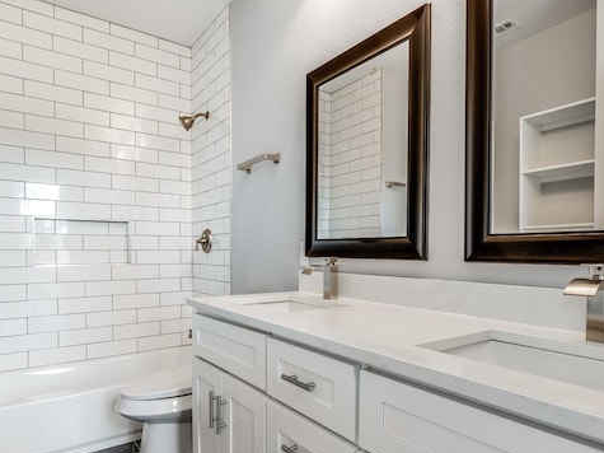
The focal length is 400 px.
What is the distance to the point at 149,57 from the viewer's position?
3.00 metres

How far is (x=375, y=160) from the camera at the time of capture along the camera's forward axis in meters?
1.51

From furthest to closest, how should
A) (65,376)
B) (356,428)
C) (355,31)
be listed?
(65,376), (355,31), (356,428)

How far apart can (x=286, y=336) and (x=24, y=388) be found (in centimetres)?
225

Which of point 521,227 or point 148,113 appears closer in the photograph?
point 521,227

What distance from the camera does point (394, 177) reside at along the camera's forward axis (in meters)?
1.41

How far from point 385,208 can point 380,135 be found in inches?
10.7

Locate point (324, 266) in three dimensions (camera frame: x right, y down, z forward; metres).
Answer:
(0.09, 0.16, 1.60)

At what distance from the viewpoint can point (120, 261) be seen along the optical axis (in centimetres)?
287

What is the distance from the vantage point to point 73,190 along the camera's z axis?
8.89ft

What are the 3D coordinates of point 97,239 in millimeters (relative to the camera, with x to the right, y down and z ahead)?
(-1344, 92, 2793)

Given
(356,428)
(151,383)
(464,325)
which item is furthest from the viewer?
(151,383)

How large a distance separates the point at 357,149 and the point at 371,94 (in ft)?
0.69

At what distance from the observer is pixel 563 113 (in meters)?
0.95

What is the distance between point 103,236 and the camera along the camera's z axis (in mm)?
2815

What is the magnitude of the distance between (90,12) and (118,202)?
1219 mm

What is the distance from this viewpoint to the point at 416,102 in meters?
1.31

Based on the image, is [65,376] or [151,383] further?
[65,376]

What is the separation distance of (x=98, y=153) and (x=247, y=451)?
2286 millimetres

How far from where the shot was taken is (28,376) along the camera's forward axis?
2.49 meters

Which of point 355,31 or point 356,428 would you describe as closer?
point 356,428

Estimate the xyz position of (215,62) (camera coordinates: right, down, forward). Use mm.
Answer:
(-567, -1089, 2792)

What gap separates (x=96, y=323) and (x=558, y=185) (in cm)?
276
